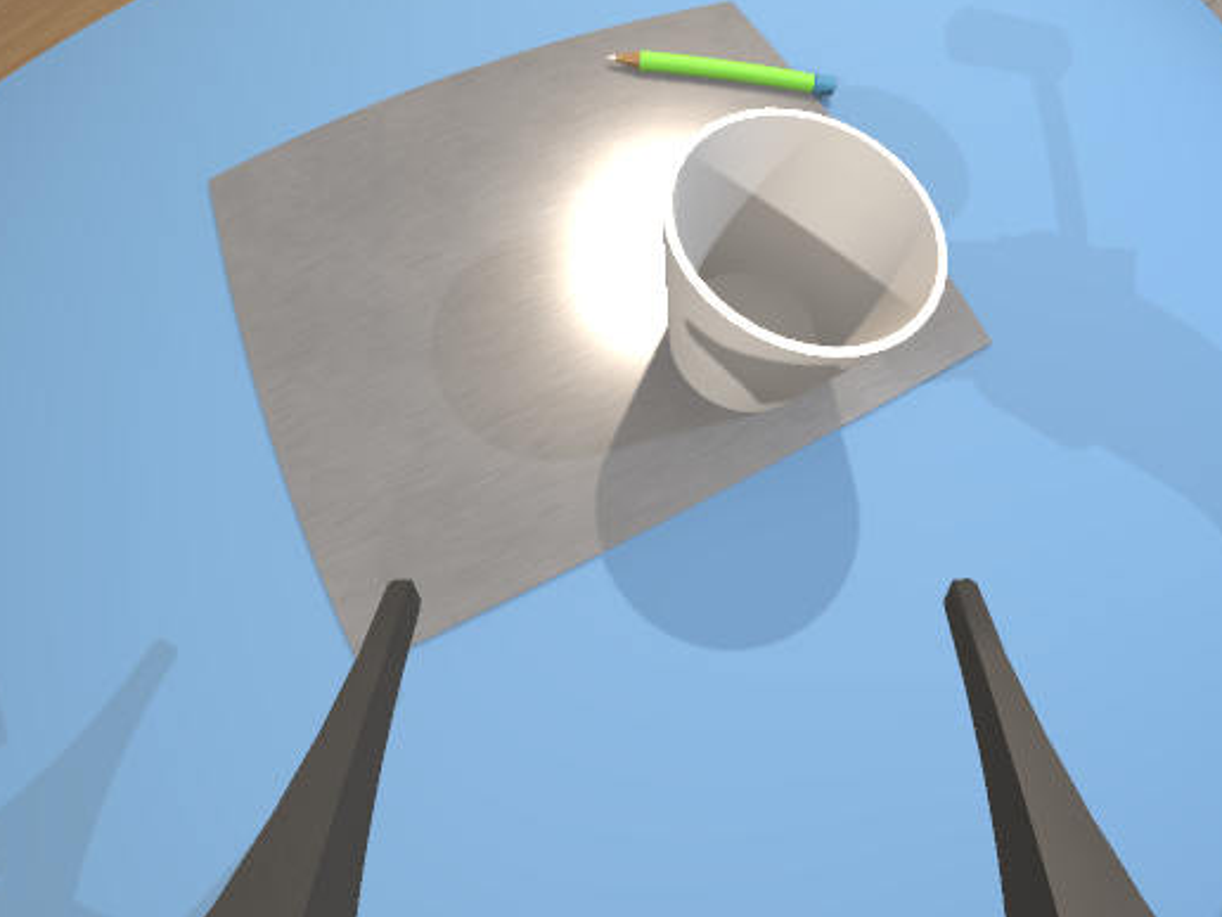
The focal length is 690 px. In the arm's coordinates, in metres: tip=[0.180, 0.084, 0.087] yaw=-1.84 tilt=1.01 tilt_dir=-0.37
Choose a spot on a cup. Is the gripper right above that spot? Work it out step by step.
Cup: pixel (792, 254)
Where the gripper would land if lowered straight down: (626, 619)
Gap right in the picture ≈ 0.058 m
Gap up in the picture ≈ 0.134 m
Picture right, in the arm's axes = (cos(yaw), sin(yaw)) = (cos(-1.84), sin(-1.84)) = (-0.266, -0.964)
Picture up, in the arm's axes = (-sin(yaw), cos(yaw)) = (0.964, -0.266)
Move = gap right * picture right + gap up * picture up = 0.058 * (-0.266, -0.964) + 0.134 * (0.964, -0.266) = (0.114, -0.092) m
Target = tip + move = (0.180, 0.084) + (0.114, -0.092) = (0.294, -0.008) m
Distance to move = sqrt(0.114^2 + (-0.092)^2) = 0.146 m
Lined up (within 0.02 m)? 0.146 >= 0.02, so no
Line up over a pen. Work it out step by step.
Pen: pixel (728, 72)
Where the gripper would land if lowered straight down: (626, 619)
Gap right in the picture ≈ 0.041 m
Gap up in the picture ≈ 0.249 m
Picture right, in the arm's axes = (cos(yaw), sin(yaw)) = (cos(-1.84), sin(-1.84)) = (-0.266, -0.964)
Picture up, in the arm's axes = (-sin(yaw), cos(yaw)) = (0.964, -0.266)
Move = gap right * picture right + gap up * picture up = 0.041 * (-0.266, -0.964) + 0.249 * (0.964, -0.266) = (0.229, -0.106) m
Target = tip + move = (0.180, 0.084) + (0.229, -0.106) = (0.409, -0.022) m
Distance to move = sqrt(0.229^2 + (-0.106)^2) = 0.252 m
Already lined up (within 0.02 m)? 0.252 >= 0.02, so no
